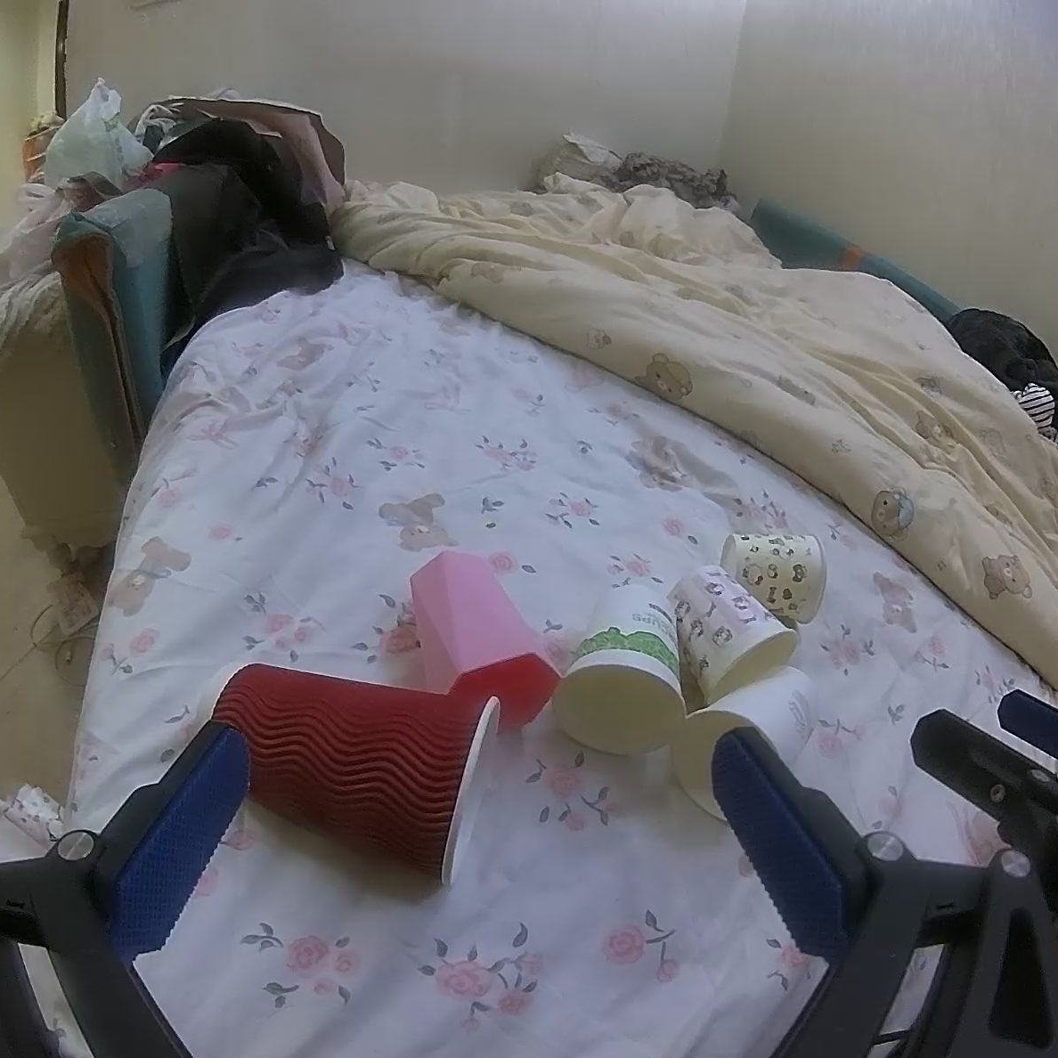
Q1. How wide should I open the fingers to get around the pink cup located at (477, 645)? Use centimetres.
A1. 5.8

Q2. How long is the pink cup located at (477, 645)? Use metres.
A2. 0.107

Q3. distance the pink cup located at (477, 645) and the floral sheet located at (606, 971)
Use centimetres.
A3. 17.6

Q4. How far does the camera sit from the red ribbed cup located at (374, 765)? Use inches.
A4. 7.9

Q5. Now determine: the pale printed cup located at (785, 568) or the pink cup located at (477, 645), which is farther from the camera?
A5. pale printed cup

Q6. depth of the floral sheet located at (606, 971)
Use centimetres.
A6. 20.5

